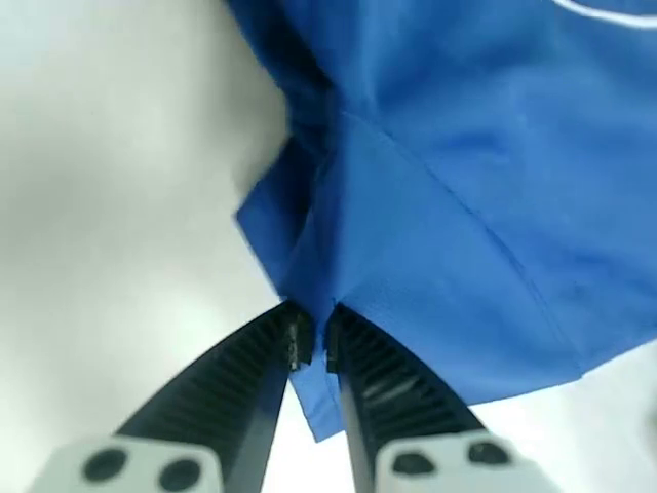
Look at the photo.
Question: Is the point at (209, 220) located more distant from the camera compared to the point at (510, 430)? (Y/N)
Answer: N

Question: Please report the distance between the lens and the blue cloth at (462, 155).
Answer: approx. 163mm

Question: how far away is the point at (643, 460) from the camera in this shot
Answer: approx. 209mm

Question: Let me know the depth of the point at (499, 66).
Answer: approx. 154mm

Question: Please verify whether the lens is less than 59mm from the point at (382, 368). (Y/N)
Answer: N

